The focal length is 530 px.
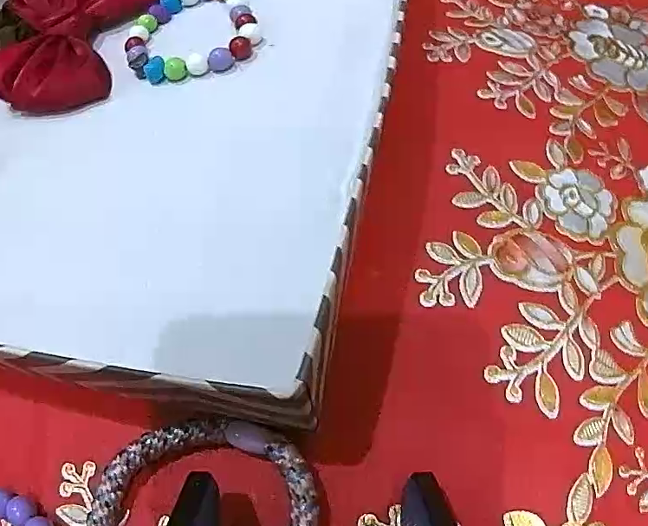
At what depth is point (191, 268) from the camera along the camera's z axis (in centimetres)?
15.7

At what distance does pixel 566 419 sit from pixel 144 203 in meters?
0.146

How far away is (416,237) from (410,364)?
4.0cm

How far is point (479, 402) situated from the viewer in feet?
0.432

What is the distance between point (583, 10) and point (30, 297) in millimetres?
266

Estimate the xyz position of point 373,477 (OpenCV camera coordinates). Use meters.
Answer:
(0.013, 0.053, 0.125)

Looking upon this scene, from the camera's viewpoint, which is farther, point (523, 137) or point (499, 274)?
point (523, 137)

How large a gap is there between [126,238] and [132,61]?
89 millimetres

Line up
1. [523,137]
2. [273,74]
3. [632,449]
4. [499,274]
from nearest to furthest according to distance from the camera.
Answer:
[632,449] → [499,274] → [523,137] → [273,74]

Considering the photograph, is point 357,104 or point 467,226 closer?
point 467,226

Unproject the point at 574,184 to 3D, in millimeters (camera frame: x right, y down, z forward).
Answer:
(83, -29, 164)

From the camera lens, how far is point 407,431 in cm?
13.0

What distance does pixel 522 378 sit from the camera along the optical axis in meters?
0.133

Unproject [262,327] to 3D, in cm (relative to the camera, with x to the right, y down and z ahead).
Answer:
(-1.7, 1.7, 14.5)

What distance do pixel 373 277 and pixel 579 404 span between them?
0.223 feet

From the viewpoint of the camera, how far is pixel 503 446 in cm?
12.5

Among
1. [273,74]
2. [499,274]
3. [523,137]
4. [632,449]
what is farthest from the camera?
[273,74]

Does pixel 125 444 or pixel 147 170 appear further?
pixel 147 170

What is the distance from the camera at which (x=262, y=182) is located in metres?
0.171

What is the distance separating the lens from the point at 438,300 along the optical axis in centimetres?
14.8

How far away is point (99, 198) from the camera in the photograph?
17.8cm

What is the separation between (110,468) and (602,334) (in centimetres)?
14.0

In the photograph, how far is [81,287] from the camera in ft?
0.523
